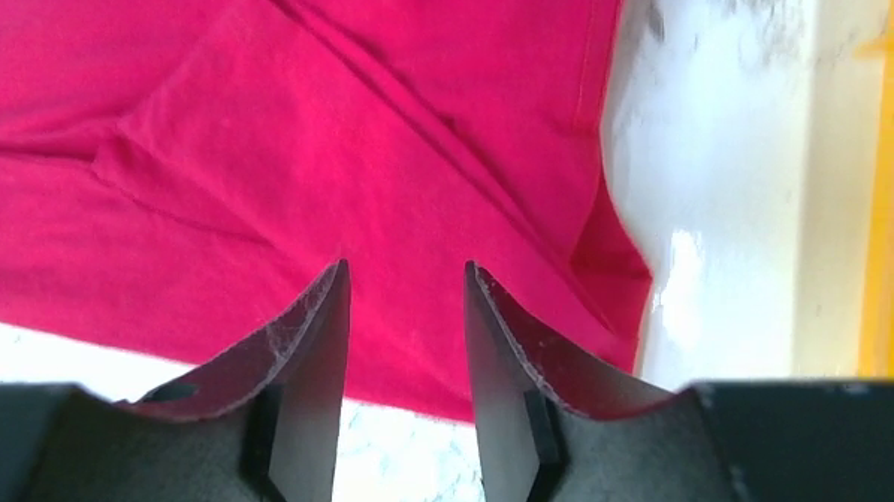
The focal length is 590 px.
Q1. What's the distance between the gripper's fingertips and the cloth at (313, 94)?
a: 0.244 metres
b: 0.112 metres
A1. b

